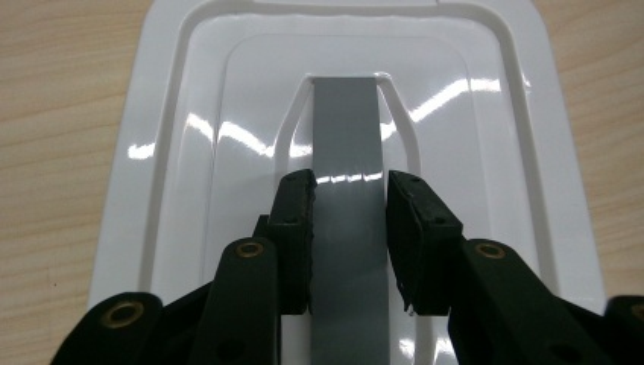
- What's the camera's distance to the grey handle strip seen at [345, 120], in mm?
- Close to 127 mm.
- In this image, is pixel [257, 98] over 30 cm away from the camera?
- No
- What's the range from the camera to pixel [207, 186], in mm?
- It's 128 mm away.
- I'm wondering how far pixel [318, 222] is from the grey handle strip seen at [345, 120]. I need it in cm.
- 4.7 cm
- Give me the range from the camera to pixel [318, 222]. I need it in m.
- The camera is 0.098 m from pixel [318, 222].
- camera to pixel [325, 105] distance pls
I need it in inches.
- 5.2 in or so.
